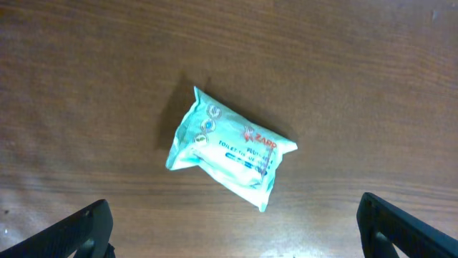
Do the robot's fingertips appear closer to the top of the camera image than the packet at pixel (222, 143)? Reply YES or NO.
NO.
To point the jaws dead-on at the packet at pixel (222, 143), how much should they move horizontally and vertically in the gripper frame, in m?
Left by 0.006 meters, down by 0.036 meters.
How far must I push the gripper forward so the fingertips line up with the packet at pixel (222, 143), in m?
0.120 meters.
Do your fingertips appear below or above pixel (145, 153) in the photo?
Below.
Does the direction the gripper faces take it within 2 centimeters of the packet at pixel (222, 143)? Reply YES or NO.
NO.
